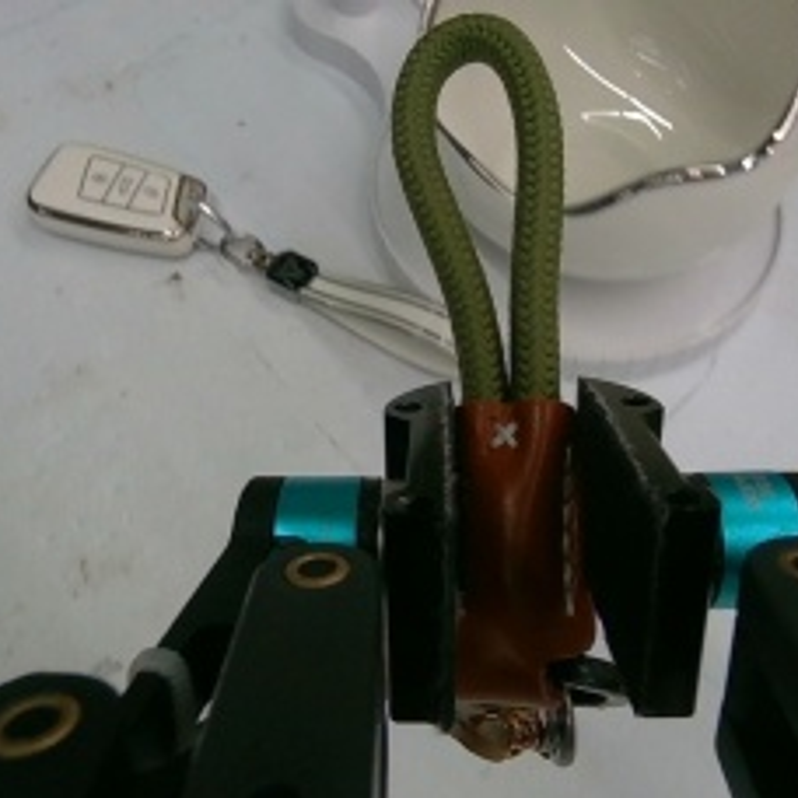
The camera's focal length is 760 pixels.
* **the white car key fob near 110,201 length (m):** 0.07
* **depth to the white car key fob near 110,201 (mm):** 289
